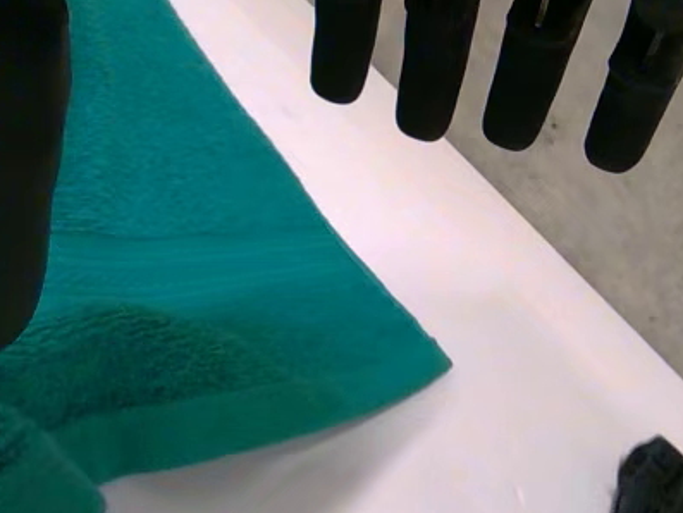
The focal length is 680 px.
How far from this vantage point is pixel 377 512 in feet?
0.78

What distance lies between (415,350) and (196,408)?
0.14 m

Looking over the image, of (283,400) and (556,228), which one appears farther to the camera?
(556,228)

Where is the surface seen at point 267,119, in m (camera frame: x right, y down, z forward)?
(-0.048, -0.087, 0.442)

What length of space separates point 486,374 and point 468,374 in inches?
0.62

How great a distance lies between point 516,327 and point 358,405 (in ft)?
0.64

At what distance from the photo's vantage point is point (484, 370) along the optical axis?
367 mm

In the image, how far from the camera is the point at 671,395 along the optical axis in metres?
0.55

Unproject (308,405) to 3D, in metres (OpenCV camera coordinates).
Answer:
(-0.013, 0.057, 0.257)

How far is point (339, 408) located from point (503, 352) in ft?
0.53

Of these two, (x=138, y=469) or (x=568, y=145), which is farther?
(x=568, y=145)

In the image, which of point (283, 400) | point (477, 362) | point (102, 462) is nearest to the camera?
point (102, 462)

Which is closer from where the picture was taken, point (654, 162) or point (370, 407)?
point (370, 407)

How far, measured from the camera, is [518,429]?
34.2 cm

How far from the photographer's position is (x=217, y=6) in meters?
0.53

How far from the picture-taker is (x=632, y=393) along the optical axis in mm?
485

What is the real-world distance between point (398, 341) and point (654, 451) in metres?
0.15

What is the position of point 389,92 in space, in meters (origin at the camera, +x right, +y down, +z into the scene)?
(0.045, -0.155, 0.658)

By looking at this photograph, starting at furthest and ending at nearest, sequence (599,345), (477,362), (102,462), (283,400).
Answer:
(599,345) → (477,362) → (283,400) → (102,462)

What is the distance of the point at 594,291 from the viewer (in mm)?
620

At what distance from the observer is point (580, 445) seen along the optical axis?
374 mm

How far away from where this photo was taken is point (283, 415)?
9.61 inches

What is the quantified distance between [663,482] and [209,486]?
243mm
